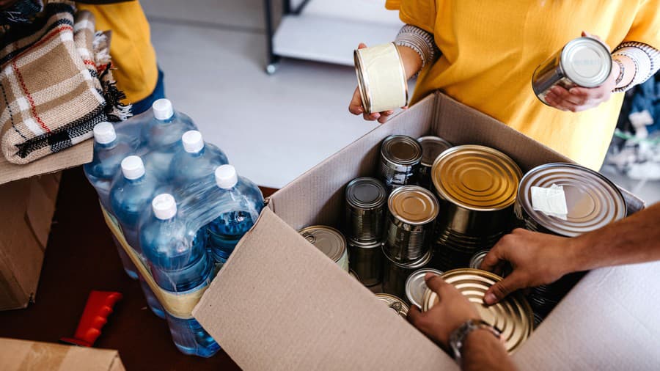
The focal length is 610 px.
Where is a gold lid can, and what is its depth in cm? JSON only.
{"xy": [493, 314], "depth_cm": 86.6}
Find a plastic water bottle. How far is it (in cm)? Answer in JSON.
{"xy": [178, 270], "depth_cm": 89.1}
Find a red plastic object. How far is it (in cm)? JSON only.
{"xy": [94, 317], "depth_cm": 100.6}
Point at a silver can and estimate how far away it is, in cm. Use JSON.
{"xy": [410, 223], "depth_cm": 95.4}
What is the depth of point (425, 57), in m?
1.180
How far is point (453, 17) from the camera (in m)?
1.078
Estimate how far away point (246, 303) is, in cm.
85.5
